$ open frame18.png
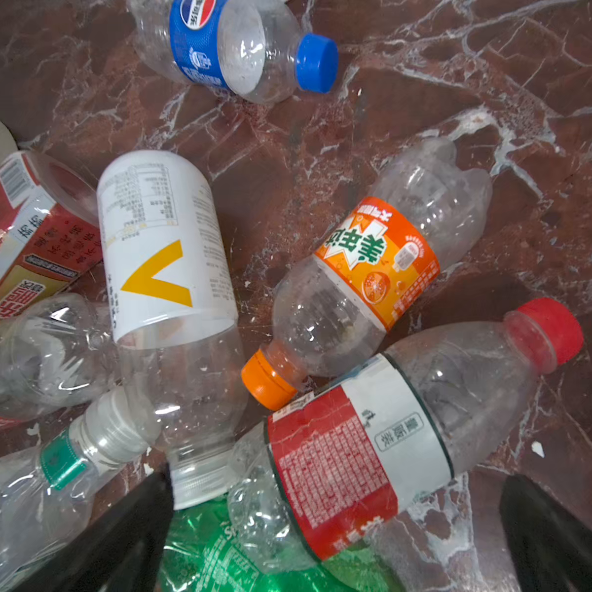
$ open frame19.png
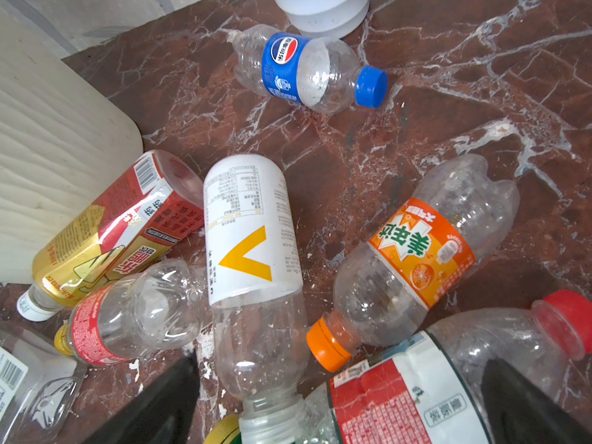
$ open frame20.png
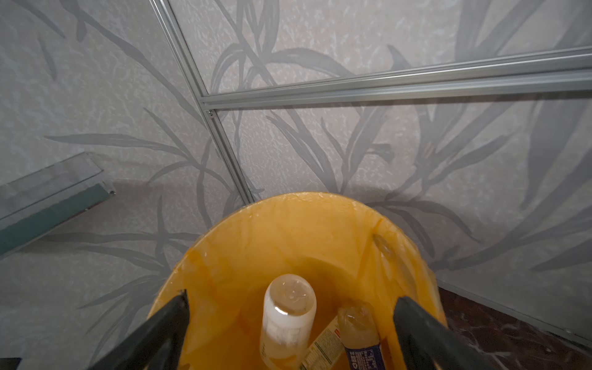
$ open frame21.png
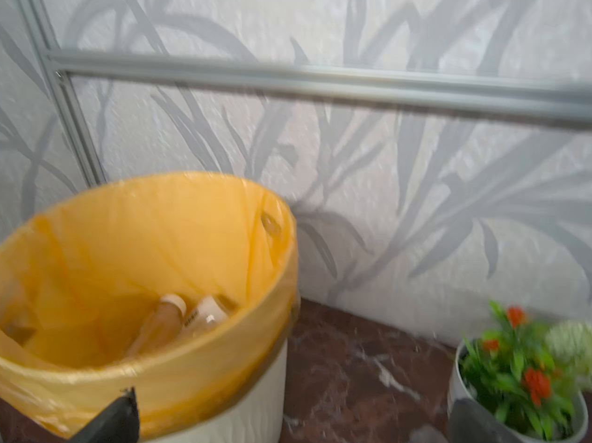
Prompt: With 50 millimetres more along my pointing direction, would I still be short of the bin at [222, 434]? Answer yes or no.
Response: yes

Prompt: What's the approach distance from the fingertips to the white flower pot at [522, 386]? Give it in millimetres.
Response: around 155 millimetres

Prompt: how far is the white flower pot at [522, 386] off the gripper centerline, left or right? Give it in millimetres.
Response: 240 millimetres to the right

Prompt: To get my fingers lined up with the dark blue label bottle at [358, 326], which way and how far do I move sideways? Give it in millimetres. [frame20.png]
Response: 113 millimetres to the right

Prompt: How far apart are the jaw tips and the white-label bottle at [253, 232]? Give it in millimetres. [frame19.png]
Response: around 123 millimetres

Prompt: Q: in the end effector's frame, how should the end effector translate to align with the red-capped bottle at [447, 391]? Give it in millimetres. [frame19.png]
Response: 55 millimetres to the right, 50 millimetres down

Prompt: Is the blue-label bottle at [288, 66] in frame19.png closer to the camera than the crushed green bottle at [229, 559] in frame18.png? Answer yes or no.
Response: no

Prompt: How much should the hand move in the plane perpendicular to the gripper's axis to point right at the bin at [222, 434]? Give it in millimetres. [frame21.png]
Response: 55 millimetres to the left, 180 millimetres down

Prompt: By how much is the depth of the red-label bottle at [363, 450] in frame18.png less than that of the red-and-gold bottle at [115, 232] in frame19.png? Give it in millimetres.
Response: 103 millimetres

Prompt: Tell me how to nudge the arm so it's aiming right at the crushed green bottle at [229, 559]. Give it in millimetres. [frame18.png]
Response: 46 millimetres to the left, 83 millimetres down

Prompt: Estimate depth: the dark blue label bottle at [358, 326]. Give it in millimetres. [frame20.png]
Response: around 324 millimetres

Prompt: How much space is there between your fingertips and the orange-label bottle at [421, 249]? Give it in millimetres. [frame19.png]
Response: around 95 millimetres

